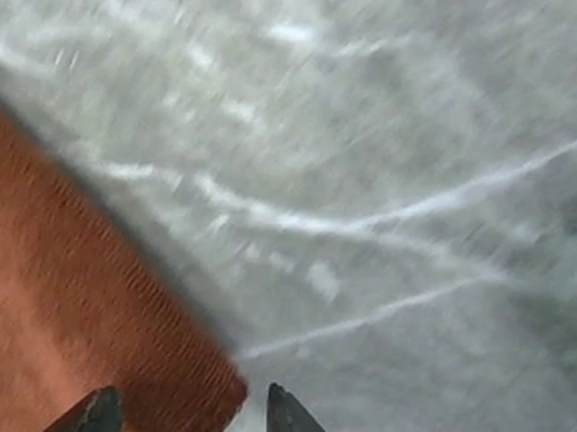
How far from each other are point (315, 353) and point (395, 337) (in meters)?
0.02

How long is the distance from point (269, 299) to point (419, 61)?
0.06m

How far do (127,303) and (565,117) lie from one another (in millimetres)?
91

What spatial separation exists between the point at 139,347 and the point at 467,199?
0.237ft

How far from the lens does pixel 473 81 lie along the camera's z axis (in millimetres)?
147

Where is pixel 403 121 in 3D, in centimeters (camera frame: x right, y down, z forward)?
(2.1, -1.7, 15.0)

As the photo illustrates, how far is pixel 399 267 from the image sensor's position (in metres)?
0.16

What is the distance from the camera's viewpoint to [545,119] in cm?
14.9

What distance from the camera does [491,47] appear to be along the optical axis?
0.14 m

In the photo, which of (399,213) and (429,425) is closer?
(399,213)

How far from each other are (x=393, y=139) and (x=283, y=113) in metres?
0.02

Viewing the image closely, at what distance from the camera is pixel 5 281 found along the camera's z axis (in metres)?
0.16

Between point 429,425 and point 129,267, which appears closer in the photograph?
point 129,267

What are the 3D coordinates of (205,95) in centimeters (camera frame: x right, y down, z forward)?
(-1.6, -2.2, 14.8)

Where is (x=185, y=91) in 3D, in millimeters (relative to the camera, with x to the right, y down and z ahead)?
(-19, -23, 148)

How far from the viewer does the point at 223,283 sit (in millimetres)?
165

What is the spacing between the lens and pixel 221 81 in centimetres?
14.7

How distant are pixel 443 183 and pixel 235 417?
7.2cm

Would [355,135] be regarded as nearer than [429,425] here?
Yes

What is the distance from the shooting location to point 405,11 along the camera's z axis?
5.58 inches

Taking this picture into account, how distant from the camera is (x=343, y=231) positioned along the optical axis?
159 millimetres
